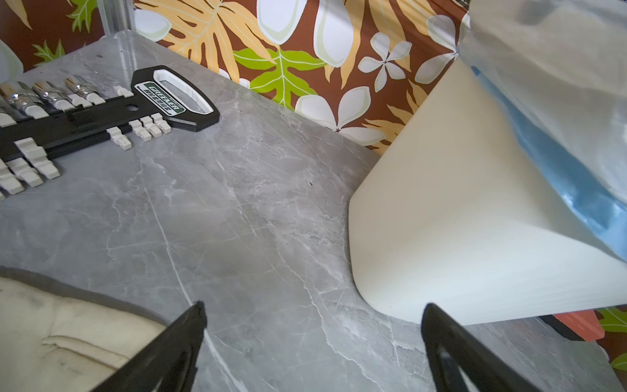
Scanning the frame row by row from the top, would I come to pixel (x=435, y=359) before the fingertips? No.
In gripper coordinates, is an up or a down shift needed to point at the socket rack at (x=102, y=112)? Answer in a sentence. It's up.
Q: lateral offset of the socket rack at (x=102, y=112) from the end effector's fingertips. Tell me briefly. Should be 26.3 cm left.
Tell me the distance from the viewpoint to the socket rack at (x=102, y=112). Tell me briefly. 27.4 cm from the camera.
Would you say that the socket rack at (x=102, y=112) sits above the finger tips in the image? Yes.
